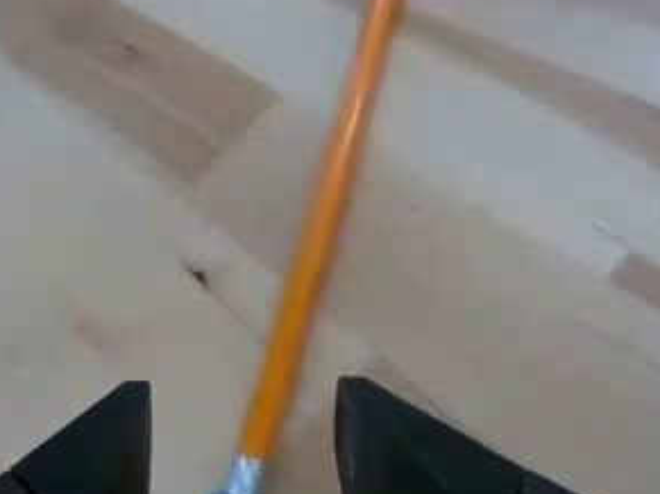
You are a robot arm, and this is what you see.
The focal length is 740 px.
From the look of it, the orange pencil at (323, 214) is 0.191m from the camera.
Between the surface at (348, 388) and the surface at (139, 53), the one lying at greater depth is the surface at (139, 53).
The actual distance between the orange pencil at (323, 214) and the surface at (611, 209) is close to 0.065m.
